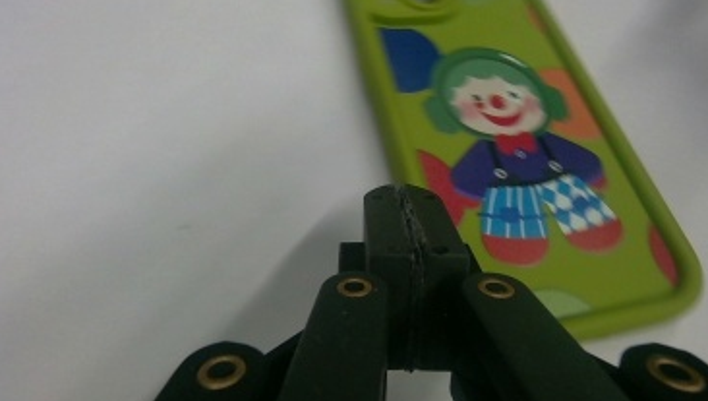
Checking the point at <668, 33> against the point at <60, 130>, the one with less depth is the point at <60, 130>.
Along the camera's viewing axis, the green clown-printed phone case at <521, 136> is 126 mm out.
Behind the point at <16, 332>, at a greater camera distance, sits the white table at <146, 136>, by 27 mm.
